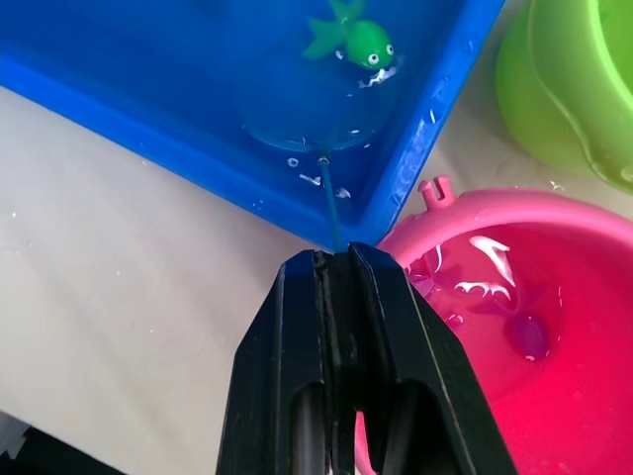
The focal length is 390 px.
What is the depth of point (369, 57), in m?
0.161
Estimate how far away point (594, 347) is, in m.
0.154
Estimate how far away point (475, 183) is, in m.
0.177
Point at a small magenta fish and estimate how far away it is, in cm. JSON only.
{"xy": [526, 336], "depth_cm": 17.3}
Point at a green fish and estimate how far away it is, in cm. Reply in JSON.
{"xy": [360, 43], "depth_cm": 16.2}
